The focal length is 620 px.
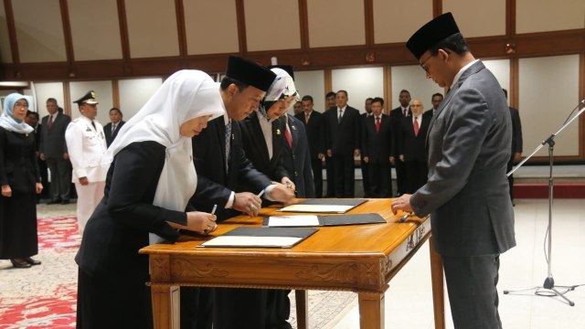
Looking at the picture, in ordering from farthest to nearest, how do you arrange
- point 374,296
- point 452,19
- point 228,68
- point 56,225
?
point 56,225
point 228,68
point 452,19
point 374,296

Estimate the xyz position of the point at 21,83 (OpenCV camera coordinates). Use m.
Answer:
(-5.74, -1.71, 13.12)

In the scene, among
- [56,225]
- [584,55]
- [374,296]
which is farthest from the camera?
[584,55]

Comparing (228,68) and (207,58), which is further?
(207,58)

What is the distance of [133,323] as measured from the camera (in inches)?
91.1

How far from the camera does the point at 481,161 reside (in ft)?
7.37

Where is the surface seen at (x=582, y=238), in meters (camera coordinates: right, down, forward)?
(2.91, 0.75, 6.22)

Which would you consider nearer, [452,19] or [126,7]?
[452,19]

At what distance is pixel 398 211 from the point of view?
2658 mm

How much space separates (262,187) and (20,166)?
12.0ft

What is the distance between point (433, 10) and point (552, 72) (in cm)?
244

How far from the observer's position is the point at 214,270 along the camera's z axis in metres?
2.05

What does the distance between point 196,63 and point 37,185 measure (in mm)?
7066

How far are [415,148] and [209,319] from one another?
6866 millimetres

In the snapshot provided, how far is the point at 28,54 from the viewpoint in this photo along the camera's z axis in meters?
13.2

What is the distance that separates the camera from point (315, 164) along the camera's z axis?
402 inches

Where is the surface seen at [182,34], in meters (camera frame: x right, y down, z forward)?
(-2.25, -2.66, 12.67)

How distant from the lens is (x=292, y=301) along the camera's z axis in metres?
4.57

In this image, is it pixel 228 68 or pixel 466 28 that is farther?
pixel 466 28

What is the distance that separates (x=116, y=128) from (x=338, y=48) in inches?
174

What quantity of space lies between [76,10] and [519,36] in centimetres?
888

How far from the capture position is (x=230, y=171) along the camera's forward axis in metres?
2.80

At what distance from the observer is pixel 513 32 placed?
1107 centimetres
